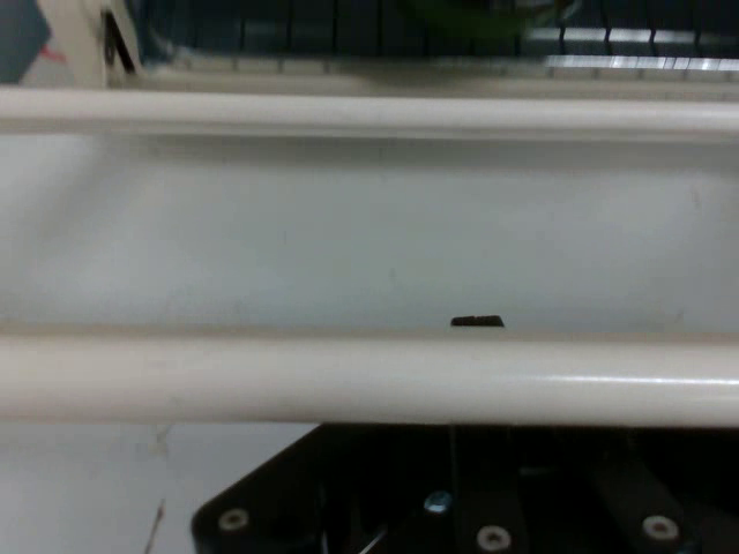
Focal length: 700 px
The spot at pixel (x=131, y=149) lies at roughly 341 mm from the camera.
